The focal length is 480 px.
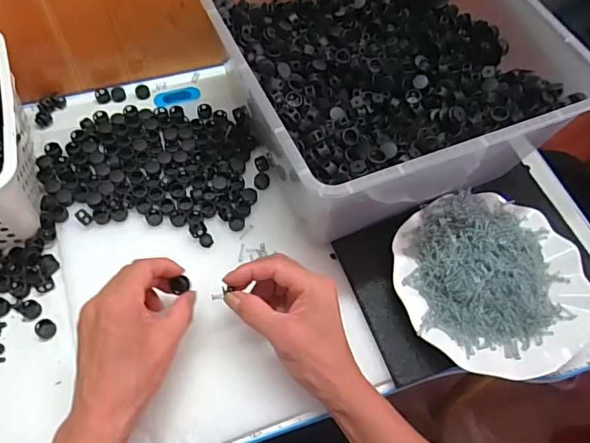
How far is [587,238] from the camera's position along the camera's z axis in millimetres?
514

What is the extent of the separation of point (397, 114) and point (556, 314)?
0.827 ft

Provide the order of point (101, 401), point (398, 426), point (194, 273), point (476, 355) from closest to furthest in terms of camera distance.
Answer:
point (101, 401)
point (398, 426)
point (476, 355)
point (194, 273)

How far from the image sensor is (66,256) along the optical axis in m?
0.470

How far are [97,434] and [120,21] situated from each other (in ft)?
1.420

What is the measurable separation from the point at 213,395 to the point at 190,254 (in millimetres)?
140

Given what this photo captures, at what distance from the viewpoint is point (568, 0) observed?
1.931 feet

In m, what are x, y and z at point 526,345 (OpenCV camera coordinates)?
(0.211, 0.114, 0.439)

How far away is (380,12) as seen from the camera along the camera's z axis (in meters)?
0.575

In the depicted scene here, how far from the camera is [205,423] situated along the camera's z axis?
414mm

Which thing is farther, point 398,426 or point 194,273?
point 194,273

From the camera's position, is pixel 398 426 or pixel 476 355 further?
pixel 476 355

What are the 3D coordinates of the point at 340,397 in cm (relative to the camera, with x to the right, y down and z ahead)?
(3.6, 14.0, 37.4)

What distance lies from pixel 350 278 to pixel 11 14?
0.467 m

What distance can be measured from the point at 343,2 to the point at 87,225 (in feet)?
1.275

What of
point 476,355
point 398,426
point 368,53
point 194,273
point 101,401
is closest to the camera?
point 101,401

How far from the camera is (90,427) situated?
326 millimetres

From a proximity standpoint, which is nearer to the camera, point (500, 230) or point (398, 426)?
point (398, 426)

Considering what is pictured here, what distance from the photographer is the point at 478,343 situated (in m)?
0.435

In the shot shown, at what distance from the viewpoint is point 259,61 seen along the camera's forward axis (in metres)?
0.485

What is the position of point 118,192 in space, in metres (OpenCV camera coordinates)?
(-0.186, -0.030, 0.494)

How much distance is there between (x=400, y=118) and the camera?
51.5 centimetres

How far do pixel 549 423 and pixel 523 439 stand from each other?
0.258 ft
